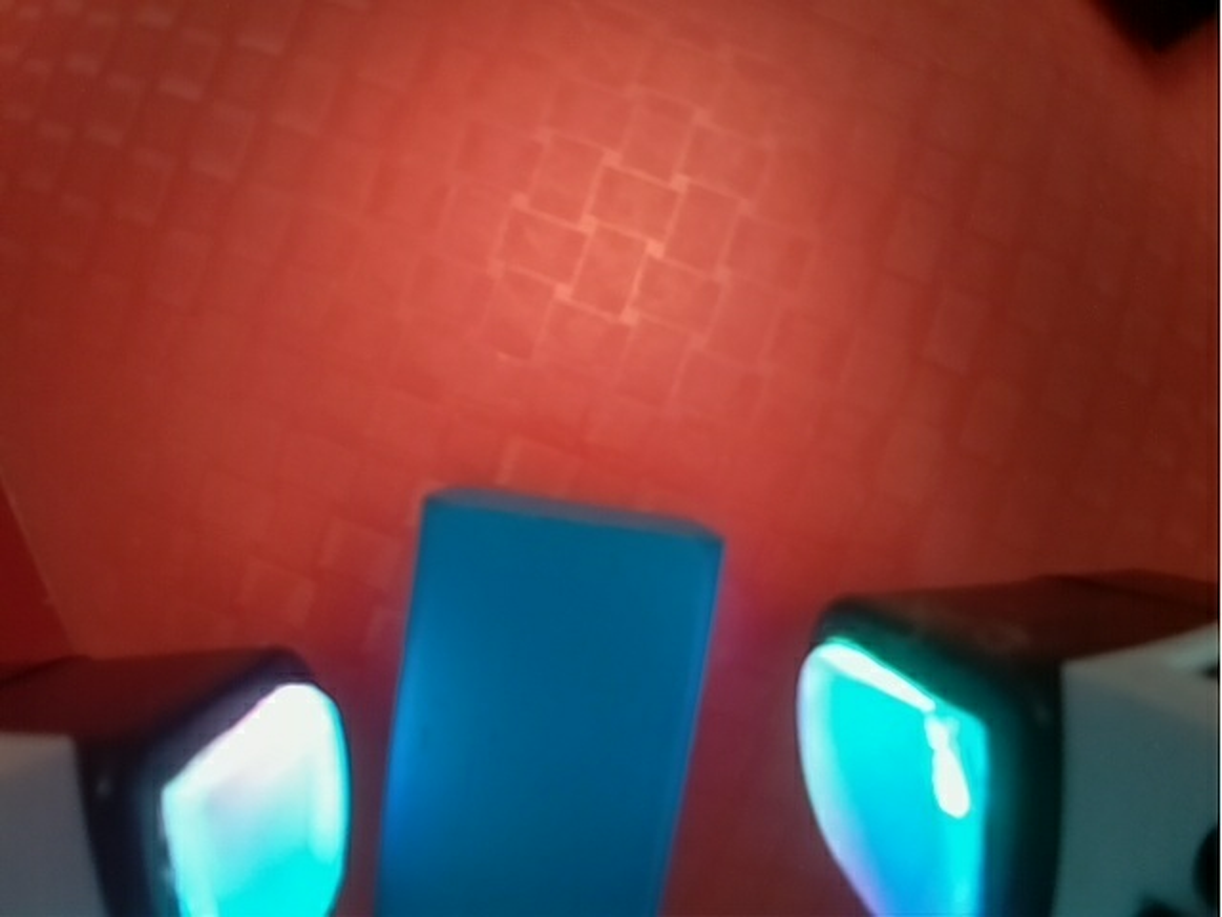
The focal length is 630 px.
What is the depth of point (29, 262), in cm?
8.4
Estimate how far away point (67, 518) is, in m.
0.09
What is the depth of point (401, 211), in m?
0.08
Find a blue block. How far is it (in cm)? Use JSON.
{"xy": [543, 707], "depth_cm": 6.8}
